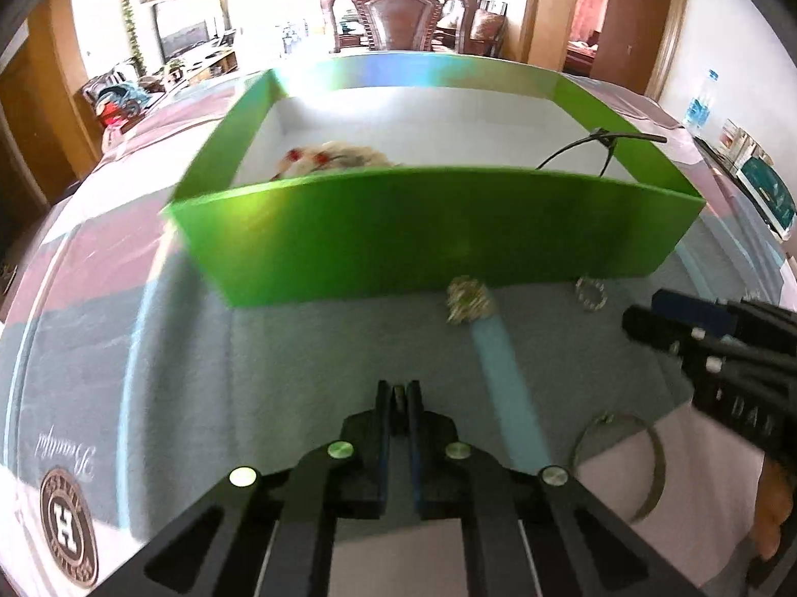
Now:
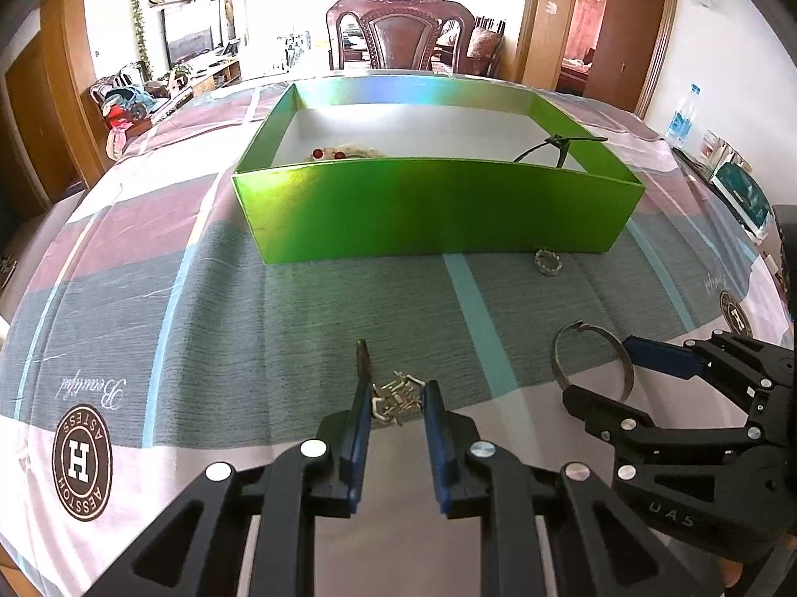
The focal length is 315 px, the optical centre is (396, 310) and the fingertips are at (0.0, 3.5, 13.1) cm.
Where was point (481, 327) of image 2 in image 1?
[509, 396]
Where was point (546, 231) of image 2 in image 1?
[586, 255]
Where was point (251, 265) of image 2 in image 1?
[217, 309]
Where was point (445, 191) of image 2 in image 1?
[458, 209]
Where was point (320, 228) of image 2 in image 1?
[294, 266]
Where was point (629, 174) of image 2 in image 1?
[683, 182]
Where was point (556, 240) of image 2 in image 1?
[598, 265]
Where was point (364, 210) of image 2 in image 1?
[352, 241]
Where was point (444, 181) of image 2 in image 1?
[456, 198]
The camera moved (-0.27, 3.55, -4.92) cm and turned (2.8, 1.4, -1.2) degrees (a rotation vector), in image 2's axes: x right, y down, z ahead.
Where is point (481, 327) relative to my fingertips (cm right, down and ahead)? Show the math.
In image 1: (509, 396)
Lens distortion: small
With the camera's turn undone = (509, 396) rotated by (-2.8, -1.4, 1.2) degrees = (500, 414)
Shift in y = 414 - 327 = 87 px
Pixels from centre = 414 - 310 = 104 px
Depth = (focal length * move down - pixels from centre * move ahead) / shift = (315 * 3.55 - 104 * (-4.92)) / 87 = (1118.25 - (-511.68)) / 87 = 1629.93 / 87 = 18.7 cm
Right of the camera ≈ 5.2 cm
Down from the camera ≈ 1.1 cm
From the fingertips = (right, down, depth) - fingertips = (5.2, 1.1, 18.7) - (0.0, 3.5, 13.1) = (5.2, -2.4, 5.6) cm
Would the fingertips close on that exact spot? no
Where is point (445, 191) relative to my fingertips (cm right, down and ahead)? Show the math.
In image 1: (458, 209)
Lens distortion: too large to triangulate
Depth by eye ≈ 16.5 cm
Right of the camera ≈ 2.7 cm
Down from the camera ≈ -6.6 cm
From the fingertips = (right, down, depth) - fingertips = (2.7, -6.6, 16.5) - (0.0, 3.5, 13.1) = (2.7, -10.1, 3.4) cm
Would the fingertips close on that exact spot? no
